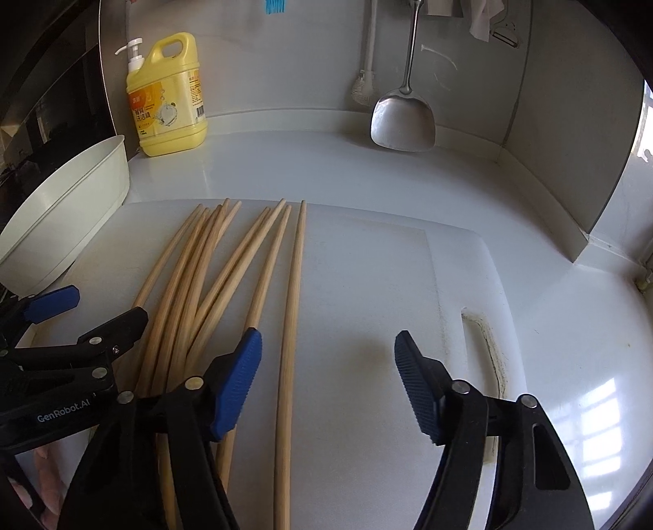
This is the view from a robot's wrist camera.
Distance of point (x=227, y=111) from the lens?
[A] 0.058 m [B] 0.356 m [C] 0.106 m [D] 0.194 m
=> B
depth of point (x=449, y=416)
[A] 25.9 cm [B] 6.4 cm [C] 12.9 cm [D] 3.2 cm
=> B
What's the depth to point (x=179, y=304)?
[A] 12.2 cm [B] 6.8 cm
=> A
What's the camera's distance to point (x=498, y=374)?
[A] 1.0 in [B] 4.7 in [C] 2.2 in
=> B
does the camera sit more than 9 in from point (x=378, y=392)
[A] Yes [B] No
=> B
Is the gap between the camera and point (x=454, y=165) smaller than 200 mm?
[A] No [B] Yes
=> A
